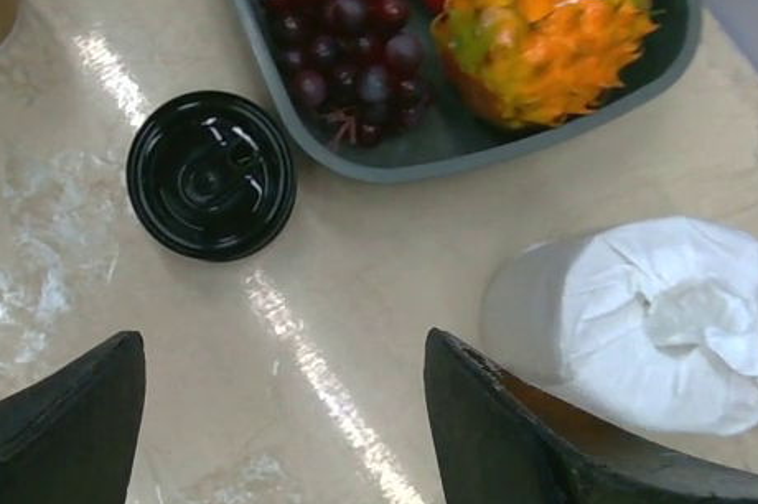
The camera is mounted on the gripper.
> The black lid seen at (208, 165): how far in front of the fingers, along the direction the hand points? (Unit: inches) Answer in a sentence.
Looking down the gripper's axis, the fingertips are behind the black lid seen at (208, 165) by 7.6 inches.
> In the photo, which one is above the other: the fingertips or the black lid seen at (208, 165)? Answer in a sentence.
The black lid seen at (208, 165) appears above the fingertips in the photo.
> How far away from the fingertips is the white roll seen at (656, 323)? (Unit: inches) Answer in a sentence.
From the fingertips, the distance to the white roll seen at (656, 323) comes to 8.7 inches.
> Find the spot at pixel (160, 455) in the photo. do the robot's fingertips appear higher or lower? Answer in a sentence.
The robot's fingertips are higher in the photo.
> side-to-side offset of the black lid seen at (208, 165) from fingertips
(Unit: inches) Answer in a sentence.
The side-to-side move that centers the gripper on the black lid seen at (208, 165) is 1.7 inches left.
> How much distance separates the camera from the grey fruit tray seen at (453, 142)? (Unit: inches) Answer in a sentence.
The grey fruit tray seen at (453, 142) is at a depth of 16.0 inches.
